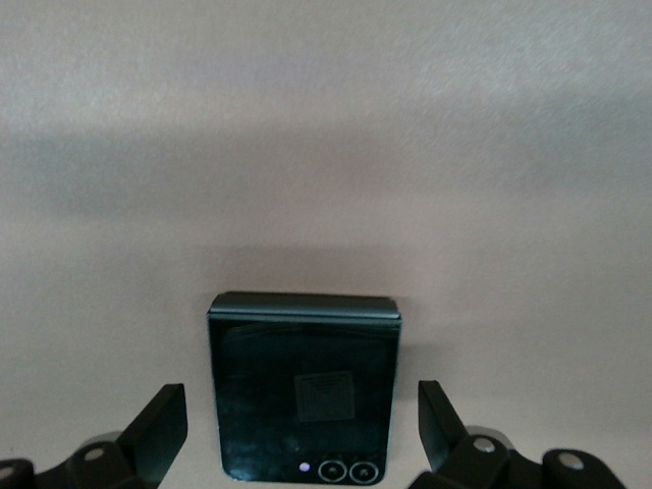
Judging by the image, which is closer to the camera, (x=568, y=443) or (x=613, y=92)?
(x=613, y=92)

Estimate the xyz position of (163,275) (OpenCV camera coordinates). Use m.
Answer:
(-0.065, 0.012, 0.156)

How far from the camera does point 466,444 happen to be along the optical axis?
104 mm

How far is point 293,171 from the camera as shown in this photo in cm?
14.2

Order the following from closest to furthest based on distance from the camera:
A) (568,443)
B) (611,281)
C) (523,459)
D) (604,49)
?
(523,459), (604,49), (611,281), (568,443)

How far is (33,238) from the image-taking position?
153 mm

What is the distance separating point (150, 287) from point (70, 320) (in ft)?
0.128

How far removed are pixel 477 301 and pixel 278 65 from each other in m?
0.115

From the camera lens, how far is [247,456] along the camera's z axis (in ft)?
0.533

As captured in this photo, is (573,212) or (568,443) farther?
(568,443)

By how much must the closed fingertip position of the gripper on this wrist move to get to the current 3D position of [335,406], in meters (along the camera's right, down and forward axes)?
(0.014, 0.004, -0.009)

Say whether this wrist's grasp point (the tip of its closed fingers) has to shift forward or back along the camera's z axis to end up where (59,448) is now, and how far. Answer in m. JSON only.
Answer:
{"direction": "forward", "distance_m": 0.020}

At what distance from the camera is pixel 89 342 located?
0.166 metres

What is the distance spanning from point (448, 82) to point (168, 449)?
15.6 centimetres

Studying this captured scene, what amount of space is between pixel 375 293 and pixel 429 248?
0.091 feet

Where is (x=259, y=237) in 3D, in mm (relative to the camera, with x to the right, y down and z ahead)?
(-26, -3, 150)

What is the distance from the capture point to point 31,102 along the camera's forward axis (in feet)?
0.450

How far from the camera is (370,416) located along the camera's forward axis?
0.511 feet

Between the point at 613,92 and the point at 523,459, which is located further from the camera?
the point at 613,92

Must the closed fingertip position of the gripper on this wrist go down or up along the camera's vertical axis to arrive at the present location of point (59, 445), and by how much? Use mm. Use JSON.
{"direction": "down", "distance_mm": 34}

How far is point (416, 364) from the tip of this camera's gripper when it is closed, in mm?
49

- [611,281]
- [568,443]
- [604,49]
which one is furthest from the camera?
[568,443]

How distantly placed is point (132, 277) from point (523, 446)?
0.607 feet

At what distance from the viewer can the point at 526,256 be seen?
0.492ft

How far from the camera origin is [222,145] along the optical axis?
0.460 feet

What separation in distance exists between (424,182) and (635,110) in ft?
0.244

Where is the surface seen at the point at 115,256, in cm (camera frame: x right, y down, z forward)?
(-8.4, 0.4, 15.4)
